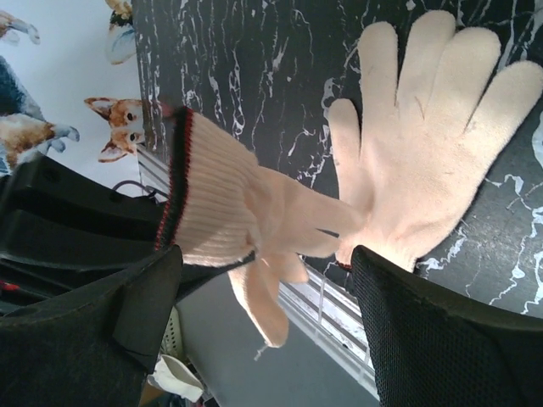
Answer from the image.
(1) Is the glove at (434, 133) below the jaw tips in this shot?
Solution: no
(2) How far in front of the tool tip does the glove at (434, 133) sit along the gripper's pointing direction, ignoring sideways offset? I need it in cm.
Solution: 10.6 cm
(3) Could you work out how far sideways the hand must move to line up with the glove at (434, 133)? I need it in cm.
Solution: right by 11.5 cm
